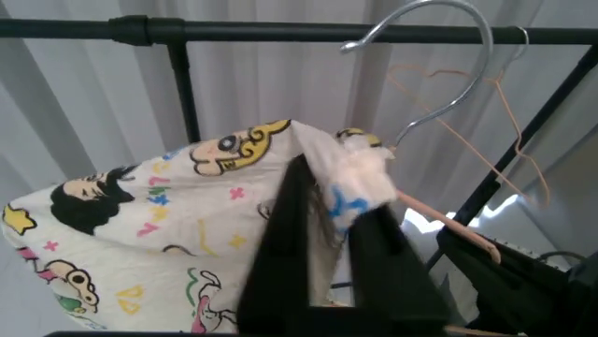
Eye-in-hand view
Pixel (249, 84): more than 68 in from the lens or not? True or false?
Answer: False.
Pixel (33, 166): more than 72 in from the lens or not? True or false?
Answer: False.
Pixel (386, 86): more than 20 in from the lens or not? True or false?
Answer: True.
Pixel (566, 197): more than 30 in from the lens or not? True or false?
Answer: True.
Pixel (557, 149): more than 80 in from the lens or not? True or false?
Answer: False.
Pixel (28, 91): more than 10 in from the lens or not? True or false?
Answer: True.
